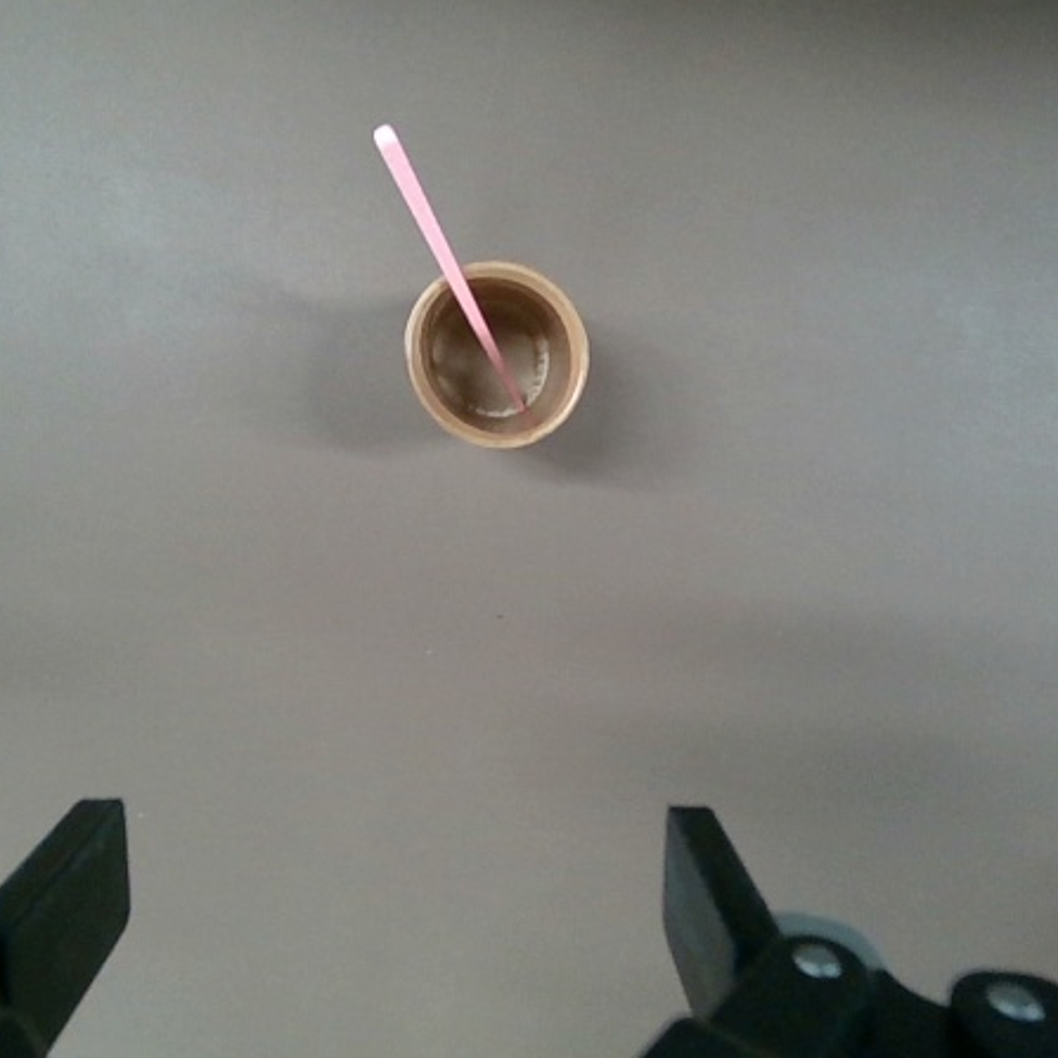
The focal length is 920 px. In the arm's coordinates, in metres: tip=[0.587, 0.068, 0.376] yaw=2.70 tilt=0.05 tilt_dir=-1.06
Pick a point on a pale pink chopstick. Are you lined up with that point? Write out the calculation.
Pale pink chopstick: at (394, 152)
Where the gripper would land: (467, 539)
Error right in the image ≈ -0.017 m
Error up in the image ≈ 0.165 m
Image right, in the arm's axes = (cos(yaw), sin(yaw)) = (cos(2.70), sin(2.70)) = (-0.904, 0.427)
Image up, in the arm's axes = (-sin(yaw), cos(yaw)) = (-0.427, -0.904)
Move = error right × image right + error up × image up = -0.017 × (-0.904, 0.427) + 0.165 × (-0.427, -0.904) = (-0.055, -0.156) m
Goal = tip + move = (0.587, 0.068) + (-0.055, -0.156) = (0.532, -0.088) m
Distance to move = √((-0.055)² + (-0.156)²) = 0.165 m
Lined up (within 0.02 m)? 0.165 ≥ 0.02, so no
